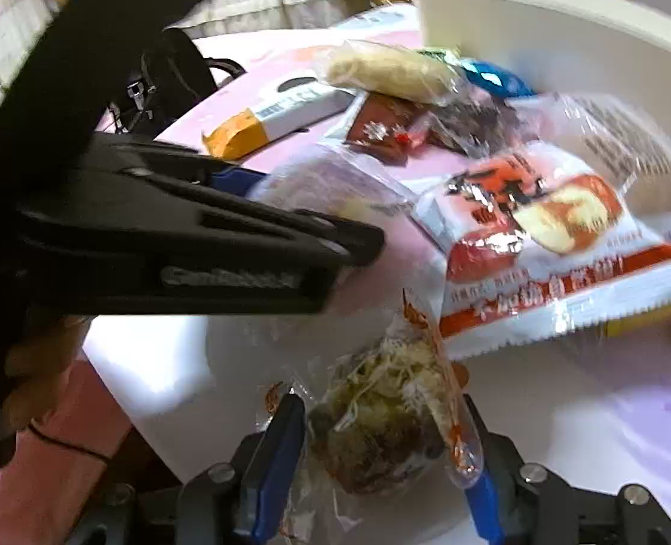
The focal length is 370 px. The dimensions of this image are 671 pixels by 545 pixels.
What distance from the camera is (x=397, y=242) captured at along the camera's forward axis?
18.7 centimetres

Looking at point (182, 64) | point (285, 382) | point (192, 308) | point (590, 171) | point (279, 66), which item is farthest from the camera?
point (182, 64)

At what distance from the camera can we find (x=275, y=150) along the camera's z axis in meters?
0.264

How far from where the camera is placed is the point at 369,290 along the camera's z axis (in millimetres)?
173

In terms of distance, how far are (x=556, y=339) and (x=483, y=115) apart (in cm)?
15.6

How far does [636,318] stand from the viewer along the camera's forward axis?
11.1cm

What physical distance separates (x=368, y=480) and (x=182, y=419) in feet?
0.332

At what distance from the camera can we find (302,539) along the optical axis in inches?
4.38

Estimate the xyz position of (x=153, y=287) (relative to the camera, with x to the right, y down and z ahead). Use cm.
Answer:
(-4.4, 0.3, 8.0)

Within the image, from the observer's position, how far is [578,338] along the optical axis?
0.135 m

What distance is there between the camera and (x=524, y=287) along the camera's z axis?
0.109 meters

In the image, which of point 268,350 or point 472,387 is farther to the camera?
point 268,350

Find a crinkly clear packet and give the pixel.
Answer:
[381, 428]

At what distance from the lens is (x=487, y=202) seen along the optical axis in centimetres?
13.2

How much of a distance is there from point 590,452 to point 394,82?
24.5 centimetres

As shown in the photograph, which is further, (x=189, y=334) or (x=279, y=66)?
(x=279, y=66)

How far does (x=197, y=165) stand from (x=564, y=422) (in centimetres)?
19.9

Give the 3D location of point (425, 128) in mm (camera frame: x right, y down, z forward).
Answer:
(56, -95, 220)
